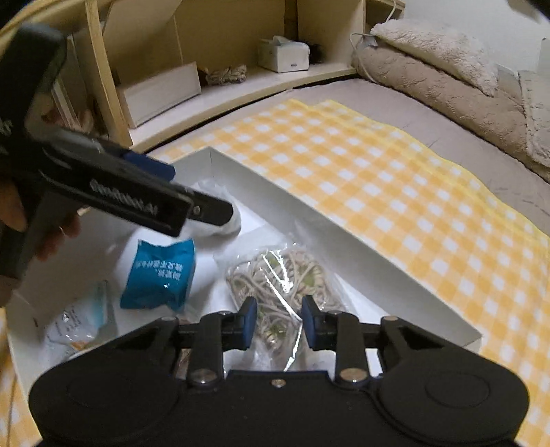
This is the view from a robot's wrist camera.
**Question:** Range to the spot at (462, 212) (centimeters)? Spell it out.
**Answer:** twenty-eight centimetres

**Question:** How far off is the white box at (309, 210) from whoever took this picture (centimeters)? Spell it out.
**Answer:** twenty-one centimetres

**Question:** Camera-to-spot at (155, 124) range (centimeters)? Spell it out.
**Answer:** thirty-seven centimetres

